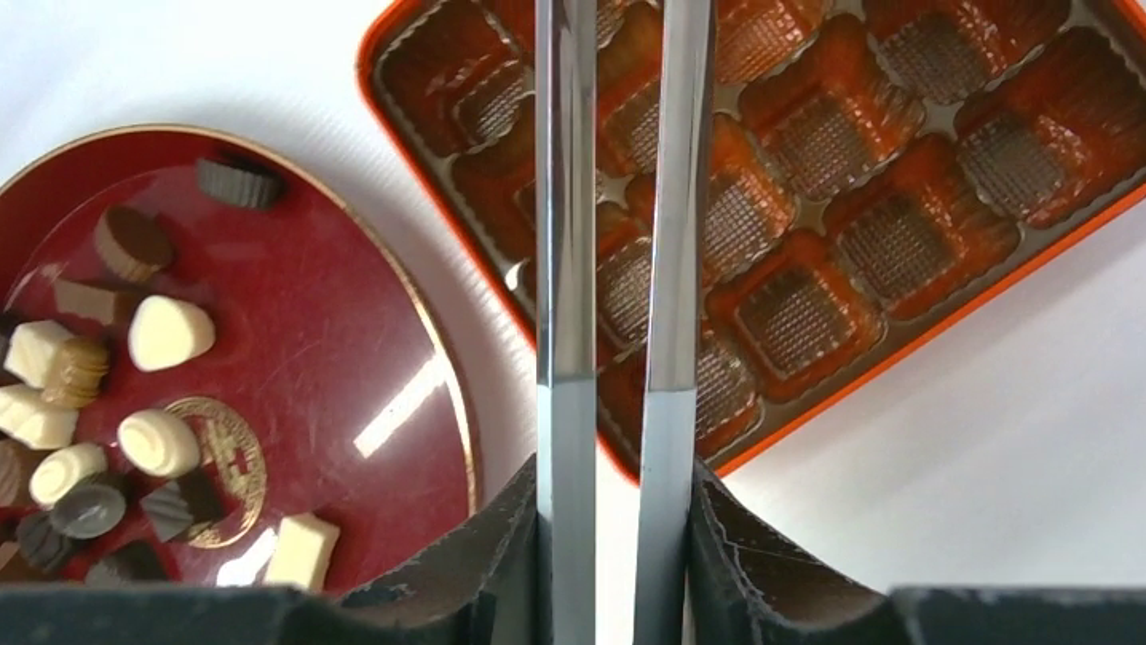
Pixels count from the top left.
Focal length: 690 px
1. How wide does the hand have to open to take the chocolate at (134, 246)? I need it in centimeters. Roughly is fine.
Maybe 3cm.
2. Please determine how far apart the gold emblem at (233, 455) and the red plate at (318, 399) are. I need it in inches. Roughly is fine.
That's roughly 2in.
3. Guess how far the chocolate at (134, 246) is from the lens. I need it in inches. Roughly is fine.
Maybe 12in.
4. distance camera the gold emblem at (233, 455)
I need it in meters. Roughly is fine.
It's about 0.31m away.
